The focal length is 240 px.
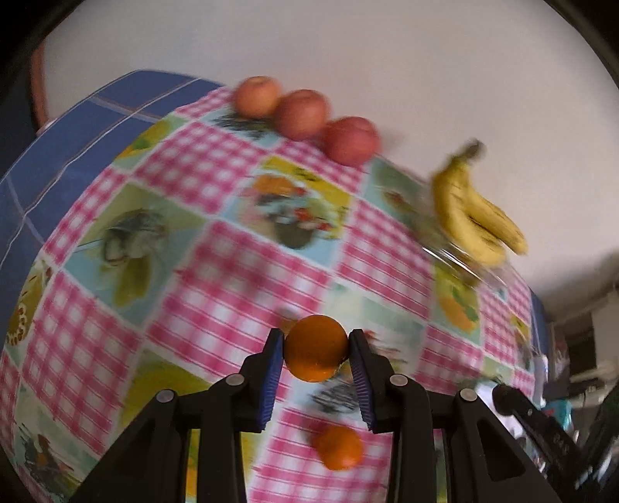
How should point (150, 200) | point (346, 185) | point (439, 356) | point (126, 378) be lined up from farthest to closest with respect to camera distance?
point (346, 185) → point (439, 356) → point (150, 200) → point (126, 378)

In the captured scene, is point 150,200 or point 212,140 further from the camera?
point 212,140

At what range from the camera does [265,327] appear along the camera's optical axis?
188 millimetres

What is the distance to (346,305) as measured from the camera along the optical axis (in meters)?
0.219

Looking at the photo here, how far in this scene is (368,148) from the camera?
0.275 metres

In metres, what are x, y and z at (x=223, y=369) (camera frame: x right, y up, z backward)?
(-0.069, -0.075, -0.163)

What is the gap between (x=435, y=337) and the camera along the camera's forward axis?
239 millimetres

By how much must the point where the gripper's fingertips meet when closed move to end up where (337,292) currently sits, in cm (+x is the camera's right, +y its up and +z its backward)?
(2.3, 1.5, -9.0)

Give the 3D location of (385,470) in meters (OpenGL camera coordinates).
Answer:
(0.072, -0.196, -0.165)

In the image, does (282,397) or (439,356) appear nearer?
(282,397)

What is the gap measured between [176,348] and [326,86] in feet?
1.301

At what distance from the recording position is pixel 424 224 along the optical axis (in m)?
0.270

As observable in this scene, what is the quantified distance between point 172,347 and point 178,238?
95mm

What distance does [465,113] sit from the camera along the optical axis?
0.244 metres

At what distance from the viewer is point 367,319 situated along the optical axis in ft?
0.725

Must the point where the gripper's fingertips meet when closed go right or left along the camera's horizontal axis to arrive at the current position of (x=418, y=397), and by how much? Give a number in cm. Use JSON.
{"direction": "right", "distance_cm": 3.3}

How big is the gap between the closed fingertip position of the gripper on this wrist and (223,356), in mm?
84

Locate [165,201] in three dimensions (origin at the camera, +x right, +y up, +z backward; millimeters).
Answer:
(-146, 70, -195)

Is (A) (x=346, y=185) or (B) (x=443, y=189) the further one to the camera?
(A) (x=346, y=185)

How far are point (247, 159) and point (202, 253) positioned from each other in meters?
0.129

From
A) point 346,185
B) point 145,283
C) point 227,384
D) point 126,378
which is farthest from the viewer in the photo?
point 346,185

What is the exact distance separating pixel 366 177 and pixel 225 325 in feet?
0.891

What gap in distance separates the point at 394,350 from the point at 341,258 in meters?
0.107

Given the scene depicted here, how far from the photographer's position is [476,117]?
9.47 inches

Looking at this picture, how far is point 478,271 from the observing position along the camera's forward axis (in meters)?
0.262

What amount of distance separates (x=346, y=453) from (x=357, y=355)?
10.7 centimetres

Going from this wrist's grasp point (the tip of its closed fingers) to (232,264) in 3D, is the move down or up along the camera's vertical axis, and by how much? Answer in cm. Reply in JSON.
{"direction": "up", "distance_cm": 4.1}
